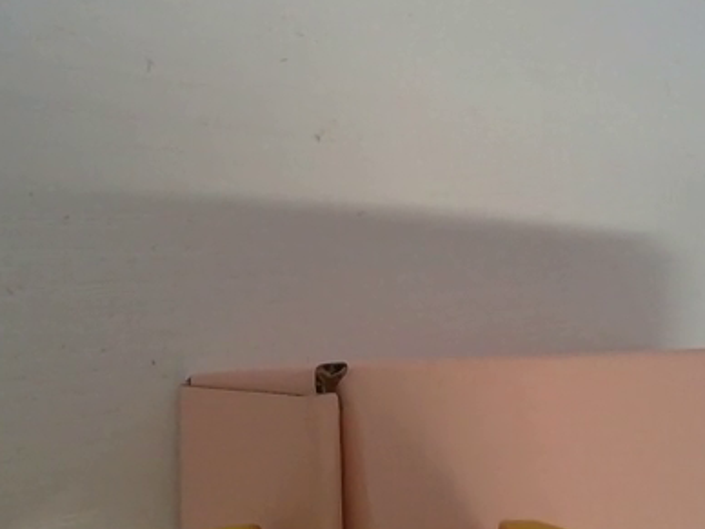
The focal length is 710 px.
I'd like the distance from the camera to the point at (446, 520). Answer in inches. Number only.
3.4
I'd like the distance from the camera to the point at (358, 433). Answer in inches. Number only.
3.3
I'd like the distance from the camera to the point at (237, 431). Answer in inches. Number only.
3.8
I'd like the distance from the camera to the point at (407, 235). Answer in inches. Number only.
5.8
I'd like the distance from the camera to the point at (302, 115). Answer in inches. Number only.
5.2
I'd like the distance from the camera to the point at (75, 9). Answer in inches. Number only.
4.2
